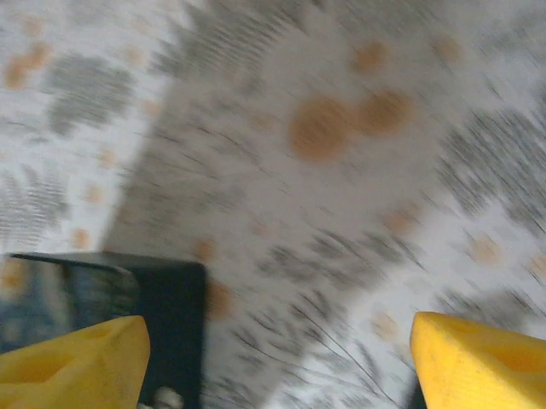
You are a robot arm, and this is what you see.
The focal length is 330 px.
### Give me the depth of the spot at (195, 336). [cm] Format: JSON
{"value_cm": 23.4}

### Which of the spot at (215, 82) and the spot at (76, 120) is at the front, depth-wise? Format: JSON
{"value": "spot at (215, 82)"}

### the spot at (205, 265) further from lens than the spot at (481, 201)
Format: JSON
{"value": true}

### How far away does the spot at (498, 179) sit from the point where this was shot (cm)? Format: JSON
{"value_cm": 17.9}

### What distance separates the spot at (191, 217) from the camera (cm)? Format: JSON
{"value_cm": 25.8}

